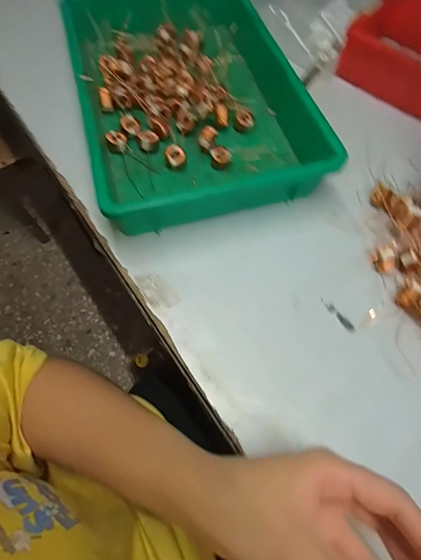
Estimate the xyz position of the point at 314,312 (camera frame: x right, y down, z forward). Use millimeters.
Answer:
(102, 32, 318)

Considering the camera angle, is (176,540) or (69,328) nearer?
(176,540)

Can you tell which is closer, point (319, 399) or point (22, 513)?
point (22, 513)

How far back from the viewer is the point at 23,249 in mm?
1126

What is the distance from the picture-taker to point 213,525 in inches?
7.02

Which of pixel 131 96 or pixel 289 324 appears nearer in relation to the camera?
pixel 289 324

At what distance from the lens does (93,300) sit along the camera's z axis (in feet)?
3.543

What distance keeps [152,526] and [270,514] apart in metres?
0.180

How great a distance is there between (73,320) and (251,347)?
34.45 inches

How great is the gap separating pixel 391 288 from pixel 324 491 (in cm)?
21.3

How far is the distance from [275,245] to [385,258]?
0.107 meters

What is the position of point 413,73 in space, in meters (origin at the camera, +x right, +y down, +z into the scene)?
(0.257, -0.262, 0.411)

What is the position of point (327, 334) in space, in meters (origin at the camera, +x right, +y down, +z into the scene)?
(0.111, 0.052, 0.308)

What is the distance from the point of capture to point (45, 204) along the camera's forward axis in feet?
3.834

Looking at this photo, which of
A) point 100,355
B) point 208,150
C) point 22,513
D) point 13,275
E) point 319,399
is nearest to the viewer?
point 22,513

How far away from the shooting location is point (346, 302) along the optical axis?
12.62 inches

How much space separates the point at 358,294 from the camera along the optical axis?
1.063 feet

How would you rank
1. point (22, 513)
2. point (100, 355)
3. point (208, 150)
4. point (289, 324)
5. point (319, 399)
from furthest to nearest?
point (100, 355) → point (208, 150) → point (289, 324) → point (319, 399) → point (22, 513)

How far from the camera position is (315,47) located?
0.471 meters

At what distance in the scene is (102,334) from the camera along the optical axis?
103.1 centimetres

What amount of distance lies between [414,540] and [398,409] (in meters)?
0.137

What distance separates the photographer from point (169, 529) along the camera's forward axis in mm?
297

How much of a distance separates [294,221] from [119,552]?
0.329 meters
